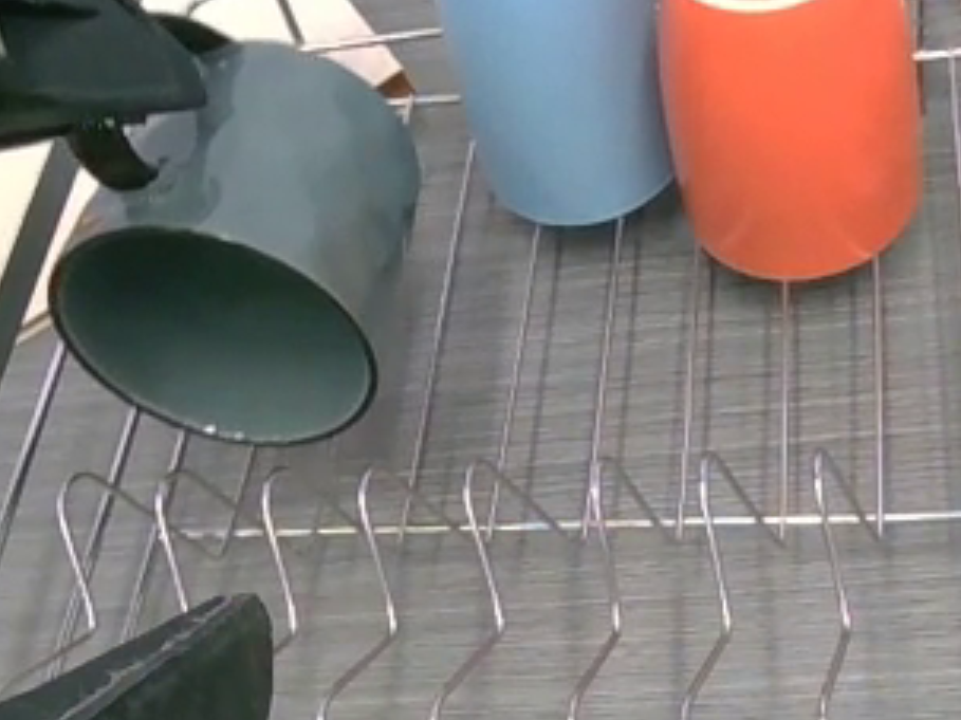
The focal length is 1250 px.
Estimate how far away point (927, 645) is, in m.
0.37
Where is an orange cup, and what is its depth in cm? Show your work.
Location: (788, 23)
Opposite edges: (667, 91), (913, 61)
Size in the image = sqrt((913 - 667)^2 + (91 - 61)^2) = 248 px
Actual size: about 7.2 cm
Depth = focal length * actual size / size in the image = 1250 * 7.2 / 248 = 36.3 cm
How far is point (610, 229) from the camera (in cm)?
47.1
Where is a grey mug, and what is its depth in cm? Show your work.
Location: (223, 293)
Opposite edges: (171, 419), (345, 70)
Size in the image = sqrt((345 - 171)^2 + (419 - 70)^2) = 390 px
Actual size: about 11.4 cm
Depth = focal length * actual size / size in the image = 1250 * 11.4 / 390 = 36.5 cm
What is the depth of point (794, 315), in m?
0.44
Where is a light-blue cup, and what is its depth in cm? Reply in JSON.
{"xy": [550, 1], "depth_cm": 36.9}
